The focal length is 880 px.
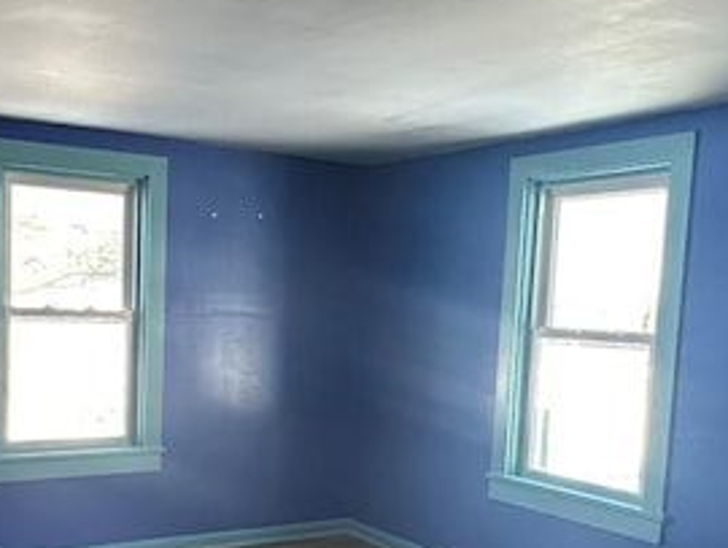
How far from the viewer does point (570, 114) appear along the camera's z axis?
394cm

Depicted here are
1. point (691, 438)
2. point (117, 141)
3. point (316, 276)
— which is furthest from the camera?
point (316, 276)

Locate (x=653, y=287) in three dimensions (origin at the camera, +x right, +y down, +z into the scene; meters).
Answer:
(1.21, 0.08, 3.94)

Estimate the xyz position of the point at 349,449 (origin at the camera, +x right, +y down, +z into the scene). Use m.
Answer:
(-0.10, 1.11, 5.41)

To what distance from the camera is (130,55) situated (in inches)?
120

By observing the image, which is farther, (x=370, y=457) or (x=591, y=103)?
(x=370, y=457)

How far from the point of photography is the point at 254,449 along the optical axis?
16.6 feet

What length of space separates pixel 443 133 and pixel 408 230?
0.83 meters

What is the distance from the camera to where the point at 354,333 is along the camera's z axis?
540 cm

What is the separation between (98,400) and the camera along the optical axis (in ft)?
14.8

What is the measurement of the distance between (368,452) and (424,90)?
255 centimetres

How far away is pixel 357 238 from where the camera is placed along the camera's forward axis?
17.8ft

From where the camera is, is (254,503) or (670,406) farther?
(254,503)

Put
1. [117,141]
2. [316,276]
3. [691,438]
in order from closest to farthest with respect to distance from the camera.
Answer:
[691,438], [117,141], [316,276]

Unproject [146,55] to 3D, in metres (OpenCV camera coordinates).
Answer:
(-0.75, -0.73, 3.06)

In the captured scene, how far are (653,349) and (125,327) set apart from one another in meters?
2.59

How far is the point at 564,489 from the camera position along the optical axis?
4.16 meters

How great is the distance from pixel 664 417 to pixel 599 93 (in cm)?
134

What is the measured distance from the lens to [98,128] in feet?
14.4

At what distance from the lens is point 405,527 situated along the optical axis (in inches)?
198

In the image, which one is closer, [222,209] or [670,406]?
[670,406]

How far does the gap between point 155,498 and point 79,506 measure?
43cm

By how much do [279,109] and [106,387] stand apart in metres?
1.75
